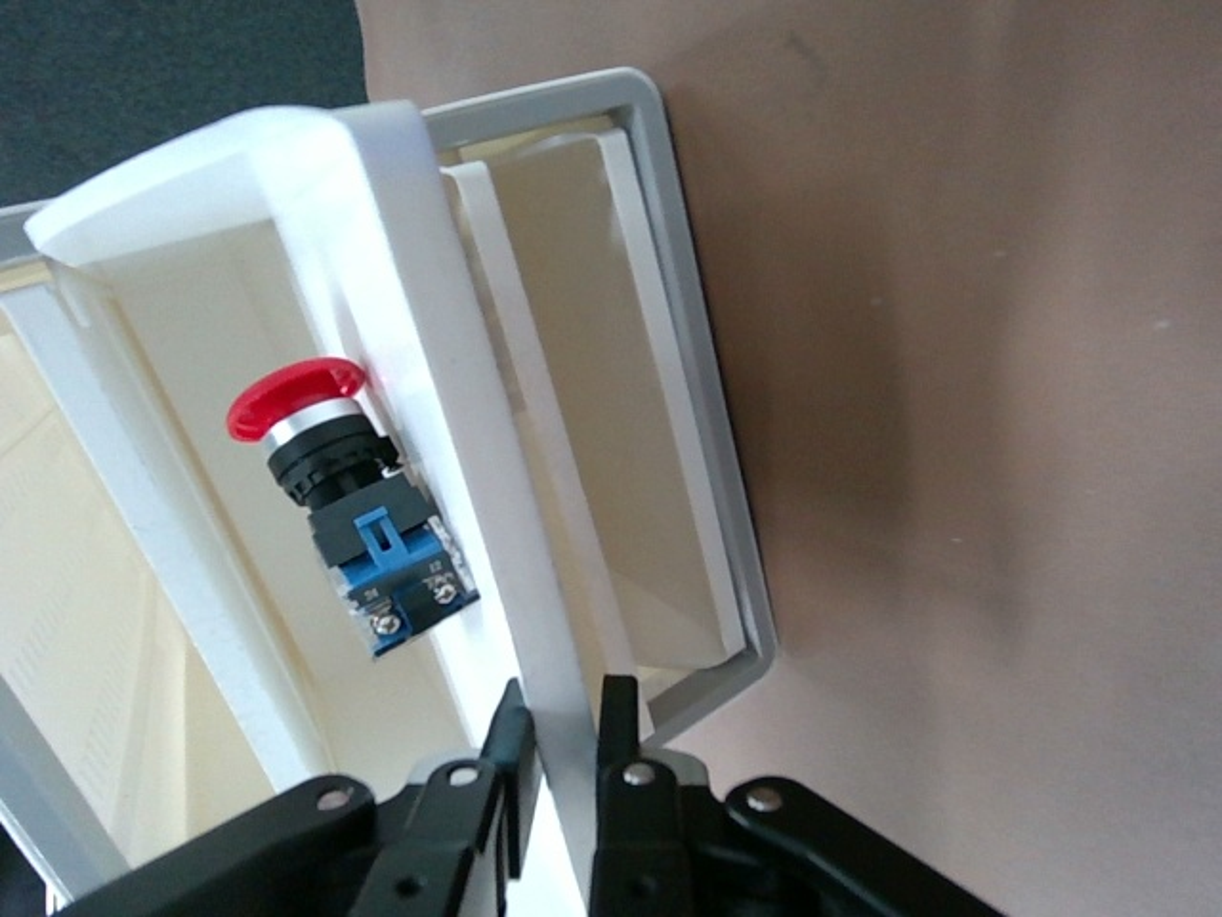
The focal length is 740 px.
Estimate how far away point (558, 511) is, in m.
0.29
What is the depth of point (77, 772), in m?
0.22
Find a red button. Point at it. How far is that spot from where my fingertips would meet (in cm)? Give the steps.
Where the fingertips would meet: at (570, 746), depth ≈ 16.4 cm
Red button: at (316, 381), depth ≈ 17.8 cm
Forward = object depth − fingertip depth = 17.8 − 16.4 = 1.4 cm
Right of the fingertips ≈ -6.2 cm
Down from the fingertips ≈ -8.3 cm
Total distance = √(forward² + right² + down²) = √(1.4² + (-6.2)² + (-8.3)²) = 10.5 cm
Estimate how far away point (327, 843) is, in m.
0.10
